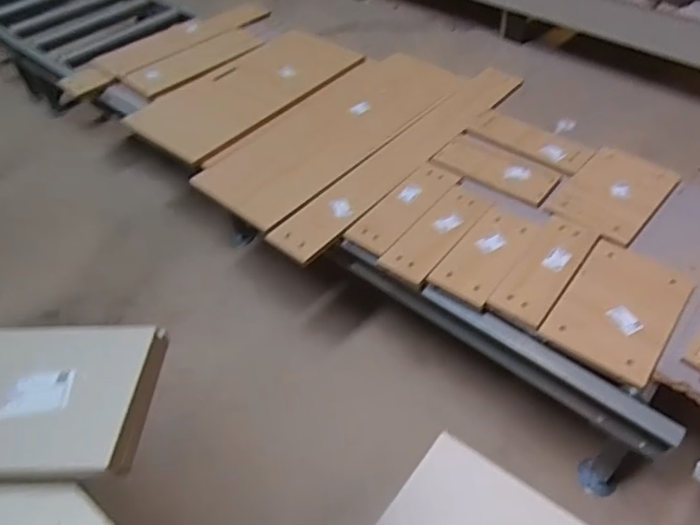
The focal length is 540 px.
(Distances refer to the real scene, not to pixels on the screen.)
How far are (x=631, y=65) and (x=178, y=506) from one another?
2429mm

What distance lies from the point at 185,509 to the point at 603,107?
1893mm

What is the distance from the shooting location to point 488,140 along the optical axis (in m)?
1.43

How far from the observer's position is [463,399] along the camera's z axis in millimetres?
1350

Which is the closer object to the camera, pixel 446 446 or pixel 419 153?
pixel 446 446

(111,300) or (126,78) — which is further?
(126,78)

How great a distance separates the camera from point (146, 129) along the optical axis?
1583 millimetres

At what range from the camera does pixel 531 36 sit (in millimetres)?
2485

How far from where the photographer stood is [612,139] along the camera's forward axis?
1960mm

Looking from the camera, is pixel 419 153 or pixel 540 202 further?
pixel 419 153

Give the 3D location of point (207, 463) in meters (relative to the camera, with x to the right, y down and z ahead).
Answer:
(-0.368, 0.522, 1.427)

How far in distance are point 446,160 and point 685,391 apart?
2.490ft

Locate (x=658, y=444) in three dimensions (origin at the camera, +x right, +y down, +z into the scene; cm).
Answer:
(54.2, 32.0, 91.1)

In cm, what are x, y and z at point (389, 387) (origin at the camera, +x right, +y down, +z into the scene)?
(10.8, 33.9, 145.1)

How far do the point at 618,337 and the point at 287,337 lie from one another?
88.2 cm

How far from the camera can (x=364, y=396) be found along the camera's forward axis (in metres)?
1.46

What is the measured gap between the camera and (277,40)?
6.273 ft

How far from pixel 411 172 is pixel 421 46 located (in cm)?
151.3

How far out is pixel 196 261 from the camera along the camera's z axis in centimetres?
157.6

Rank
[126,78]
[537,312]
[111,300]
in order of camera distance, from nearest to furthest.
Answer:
[537,312], [111,300], [126,78]

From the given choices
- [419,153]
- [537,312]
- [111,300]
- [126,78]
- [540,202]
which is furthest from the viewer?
[126,78]

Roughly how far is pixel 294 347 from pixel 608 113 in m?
1.43

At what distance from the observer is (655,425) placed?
89.8 cm
